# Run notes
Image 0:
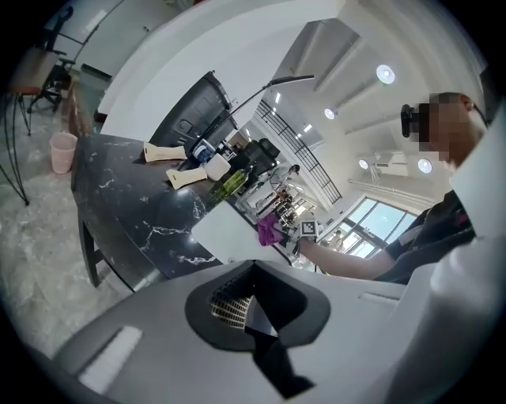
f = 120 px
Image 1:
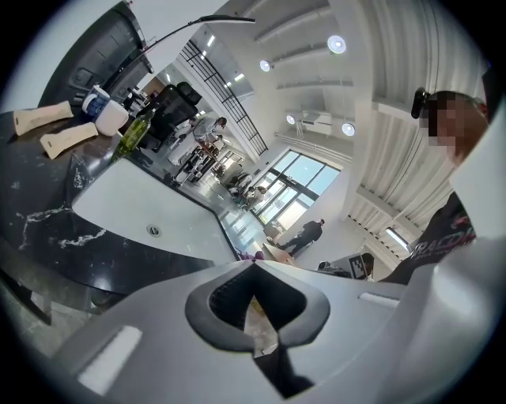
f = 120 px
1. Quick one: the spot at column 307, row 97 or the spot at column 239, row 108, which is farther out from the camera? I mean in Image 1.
the spot at column 239, row 108
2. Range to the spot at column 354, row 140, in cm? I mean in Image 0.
~405 cm
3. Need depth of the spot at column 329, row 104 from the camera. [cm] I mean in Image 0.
~362 cm
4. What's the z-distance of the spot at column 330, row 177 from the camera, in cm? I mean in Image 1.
~438 cm
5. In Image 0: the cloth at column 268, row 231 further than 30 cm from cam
yes
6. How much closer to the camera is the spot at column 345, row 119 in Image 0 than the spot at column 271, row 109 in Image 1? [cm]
123 cm
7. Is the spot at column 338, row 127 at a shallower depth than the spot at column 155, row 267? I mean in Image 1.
no
